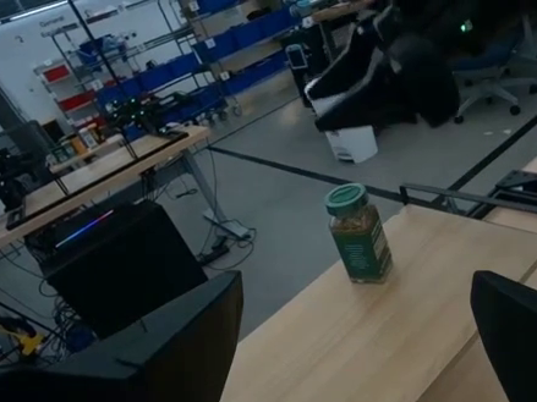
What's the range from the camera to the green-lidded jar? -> 401 mm
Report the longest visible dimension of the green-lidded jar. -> 110 mm
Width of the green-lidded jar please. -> 50 mm
